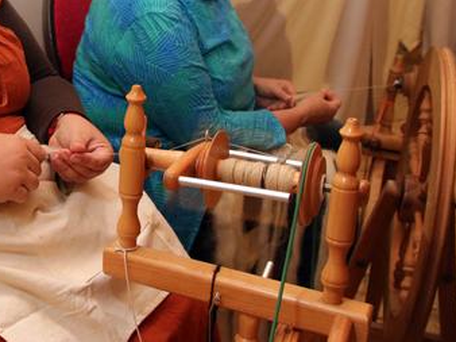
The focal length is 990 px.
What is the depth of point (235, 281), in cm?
97.9
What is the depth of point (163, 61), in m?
1.38
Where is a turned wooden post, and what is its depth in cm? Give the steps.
Location: (342, 214)
Opposite edges: (332, 303), (352, 119)
Size in pixels = √((352 - 332)² + (303 - 119)²) = 185 px
Actual size ≈ 17.2 cm
Distance from the camera = focal length × actual size / size in pixels = 990 × 17.2 / 185 = 92.0 cm
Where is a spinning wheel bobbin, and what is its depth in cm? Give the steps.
Location: (309, 177)
Opposite edges: (197, 161), (323, 188)
Size in pixels = √((323 - 197)² + (188 - 161)²) = 129 px
Actual size ≈ 12.8 cm
Distance from the camera = focal length × actual size / size in pixels = 990 × 12.8 / 129 = 98.2 cm
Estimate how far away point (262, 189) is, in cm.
96.1
